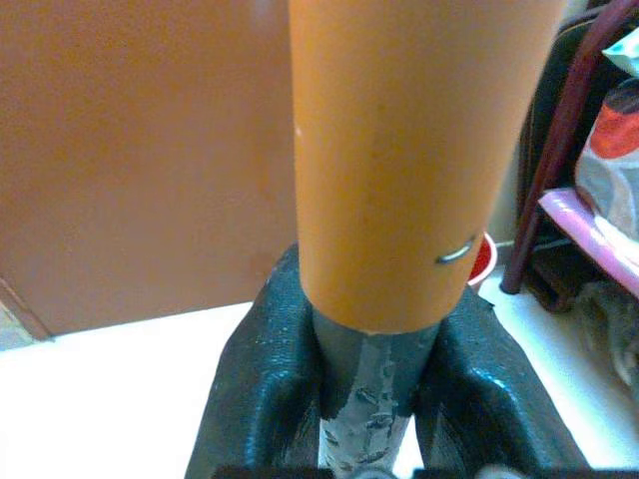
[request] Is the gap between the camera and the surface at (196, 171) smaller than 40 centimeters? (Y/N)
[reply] N
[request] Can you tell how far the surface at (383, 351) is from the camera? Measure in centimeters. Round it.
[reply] About 6 centimeters from the camera.
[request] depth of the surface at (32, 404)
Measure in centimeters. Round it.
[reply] About 95 centimeters.
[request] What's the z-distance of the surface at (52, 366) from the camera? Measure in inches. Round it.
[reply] 40 inches or so.
